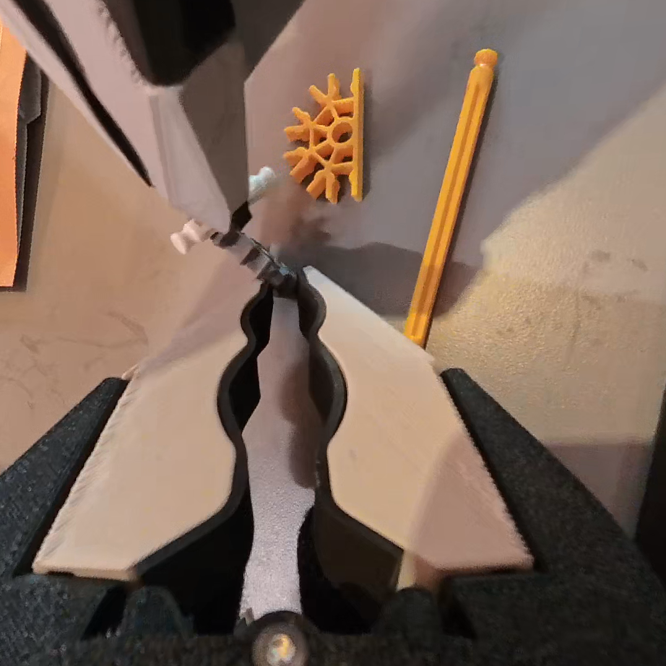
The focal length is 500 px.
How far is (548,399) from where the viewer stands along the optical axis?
0.428ft

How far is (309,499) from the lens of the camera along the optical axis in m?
0.15

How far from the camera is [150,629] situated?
5.4cm

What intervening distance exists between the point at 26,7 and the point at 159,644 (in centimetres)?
9.7

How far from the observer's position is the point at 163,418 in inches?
3.26

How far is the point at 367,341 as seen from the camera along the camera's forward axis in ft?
0.35

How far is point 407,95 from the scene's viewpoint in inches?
5.81

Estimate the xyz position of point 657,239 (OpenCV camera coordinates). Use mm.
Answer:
(76, -22, 126)

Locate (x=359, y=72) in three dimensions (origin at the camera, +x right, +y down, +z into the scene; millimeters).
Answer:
(7, -75, 146)

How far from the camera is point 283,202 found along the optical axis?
0.16m

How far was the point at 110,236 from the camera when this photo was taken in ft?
0.58

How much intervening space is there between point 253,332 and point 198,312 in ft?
0.18

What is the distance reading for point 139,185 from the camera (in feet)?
0.58

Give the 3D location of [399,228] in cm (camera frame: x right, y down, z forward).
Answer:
(1.8, -3.0, 14.6)
